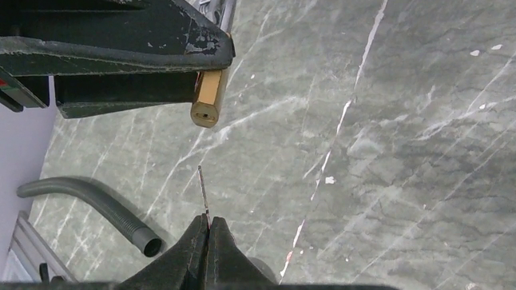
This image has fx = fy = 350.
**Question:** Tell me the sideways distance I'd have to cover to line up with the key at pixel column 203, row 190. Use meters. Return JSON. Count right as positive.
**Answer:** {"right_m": -0.015}

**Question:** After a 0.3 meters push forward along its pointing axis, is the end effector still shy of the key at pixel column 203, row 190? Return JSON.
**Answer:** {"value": false}

